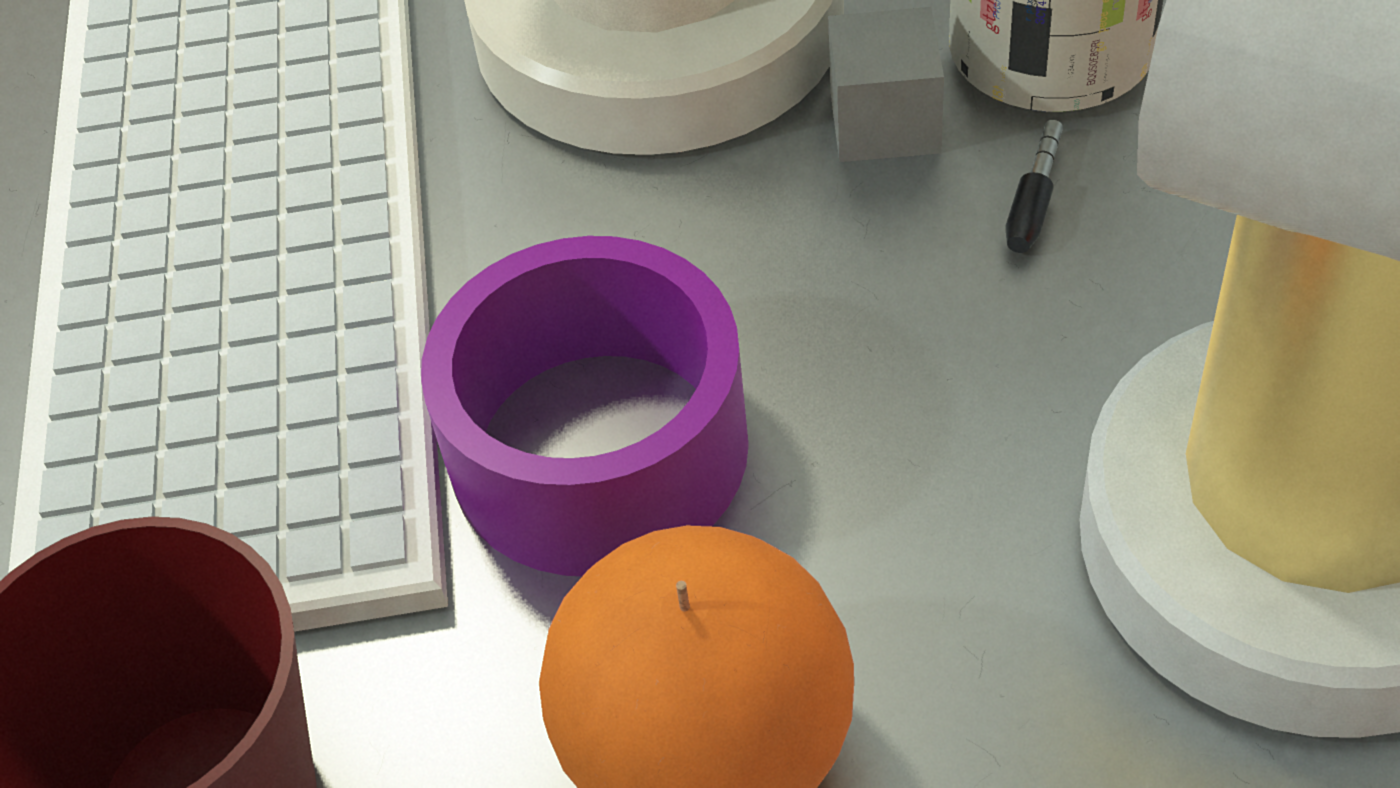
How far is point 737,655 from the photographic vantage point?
0.45 m

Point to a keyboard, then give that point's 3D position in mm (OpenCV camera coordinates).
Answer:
(240, 296), at (-152, -32, 616)

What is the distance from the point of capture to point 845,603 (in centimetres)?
54.6

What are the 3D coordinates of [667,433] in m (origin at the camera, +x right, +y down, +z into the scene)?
(-0.009, 0.011, 0.529)

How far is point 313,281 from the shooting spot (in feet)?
2.03

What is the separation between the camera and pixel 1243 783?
50.1 centimetres

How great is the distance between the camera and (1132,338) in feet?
1.96

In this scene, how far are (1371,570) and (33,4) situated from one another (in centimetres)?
55.1

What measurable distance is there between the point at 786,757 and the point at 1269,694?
13.5cm

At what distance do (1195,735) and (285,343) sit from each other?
0.31 m

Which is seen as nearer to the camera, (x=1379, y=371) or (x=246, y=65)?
(x=1379, y=371)

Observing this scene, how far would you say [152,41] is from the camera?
700 mm

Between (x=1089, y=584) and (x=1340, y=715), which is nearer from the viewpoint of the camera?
(x=1340, y=715)

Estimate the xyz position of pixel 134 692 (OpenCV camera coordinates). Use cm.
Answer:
(-15.8, 8.4, 52.2)

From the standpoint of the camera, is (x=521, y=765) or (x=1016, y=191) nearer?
(x=521, y=765)

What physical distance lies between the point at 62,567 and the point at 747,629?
18.1cm

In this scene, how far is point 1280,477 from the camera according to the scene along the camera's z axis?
470mm

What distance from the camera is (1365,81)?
0.36m
